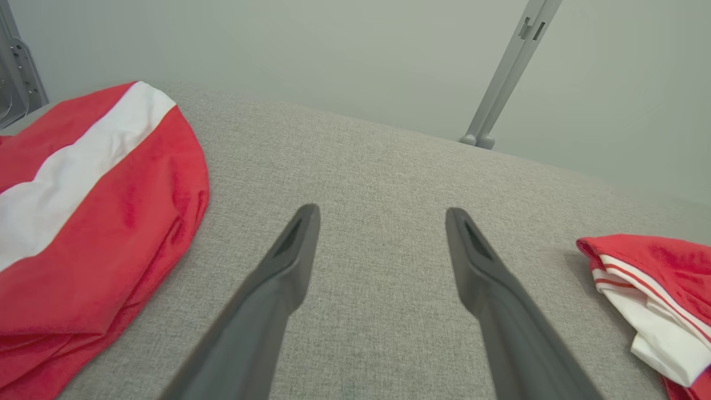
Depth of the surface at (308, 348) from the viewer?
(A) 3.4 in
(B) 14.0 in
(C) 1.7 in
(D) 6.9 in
D
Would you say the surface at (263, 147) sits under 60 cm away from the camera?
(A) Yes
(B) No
A
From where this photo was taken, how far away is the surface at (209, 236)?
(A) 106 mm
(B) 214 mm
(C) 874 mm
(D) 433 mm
B
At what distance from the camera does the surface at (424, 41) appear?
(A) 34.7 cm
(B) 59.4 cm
B
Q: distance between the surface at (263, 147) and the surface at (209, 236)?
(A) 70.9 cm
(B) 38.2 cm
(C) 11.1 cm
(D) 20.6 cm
C
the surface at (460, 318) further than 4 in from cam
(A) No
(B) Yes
B
